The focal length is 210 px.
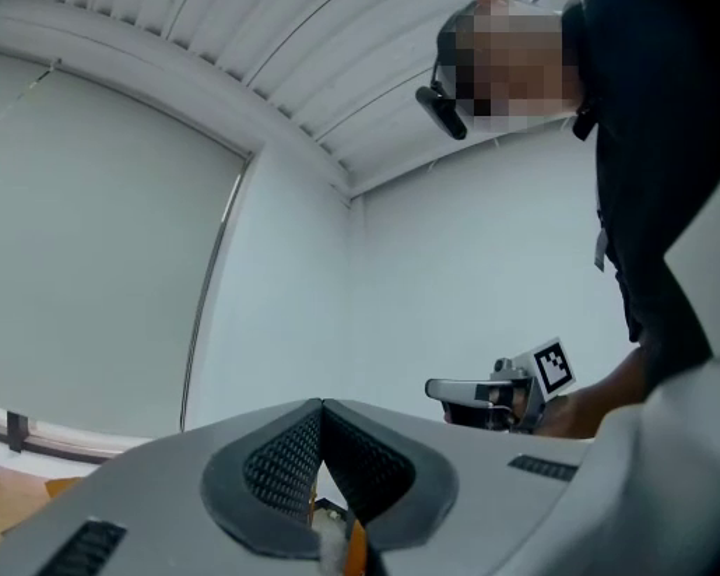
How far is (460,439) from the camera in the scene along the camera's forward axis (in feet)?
0.210

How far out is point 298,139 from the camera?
4.626ft

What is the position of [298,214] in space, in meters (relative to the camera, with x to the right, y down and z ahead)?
(-0.433, -0.538, 1.439)

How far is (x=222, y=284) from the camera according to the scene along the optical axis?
924 millimetres

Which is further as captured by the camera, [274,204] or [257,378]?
[274,204]

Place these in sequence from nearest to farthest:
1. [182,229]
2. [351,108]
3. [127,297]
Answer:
1. [127,297]
2. [182,229]
3. [351,108]

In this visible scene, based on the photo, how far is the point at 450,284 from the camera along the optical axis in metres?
1.346

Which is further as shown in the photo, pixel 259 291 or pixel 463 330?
pixel 463 330

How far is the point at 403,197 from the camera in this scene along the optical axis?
1757mm

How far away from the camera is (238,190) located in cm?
121.7

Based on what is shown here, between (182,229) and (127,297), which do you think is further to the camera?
(182,229)

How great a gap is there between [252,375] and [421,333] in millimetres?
1049

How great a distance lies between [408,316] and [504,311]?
58.7 centimetres

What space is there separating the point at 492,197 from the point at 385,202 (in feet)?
2.879

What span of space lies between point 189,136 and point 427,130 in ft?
5.793

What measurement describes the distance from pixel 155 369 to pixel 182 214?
869 millimetres

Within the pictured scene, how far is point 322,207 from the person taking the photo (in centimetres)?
166.7

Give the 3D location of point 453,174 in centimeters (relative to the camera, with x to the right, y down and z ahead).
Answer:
(76.6, -90.2, 155.4)

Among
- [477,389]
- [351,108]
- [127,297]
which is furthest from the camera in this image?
[351,108]

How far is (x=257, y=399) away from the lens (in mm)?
955

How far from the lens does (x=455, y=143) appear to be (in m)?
1.434

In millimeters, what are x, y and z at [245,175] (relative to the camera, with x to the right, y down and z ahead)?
(-781, -815, 1255)

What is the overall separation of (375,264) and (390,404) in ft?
3.412
